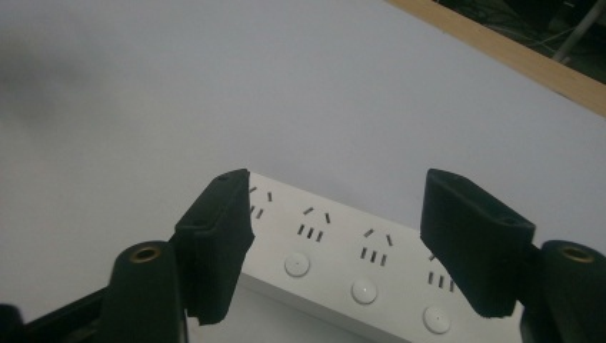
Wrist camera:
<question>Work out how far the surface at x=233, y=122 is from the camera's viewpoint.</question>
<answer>~29.3 cm</answer>
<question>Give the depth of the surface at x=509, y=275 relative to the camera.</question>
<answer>~7.2 cm</answer>
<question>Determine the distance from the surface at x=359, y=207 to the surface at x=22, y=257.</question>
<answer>~24.0 cm</answer>
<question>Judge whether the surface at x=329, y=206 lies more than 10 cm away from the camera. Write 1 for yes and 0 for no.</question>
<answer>1</answer>
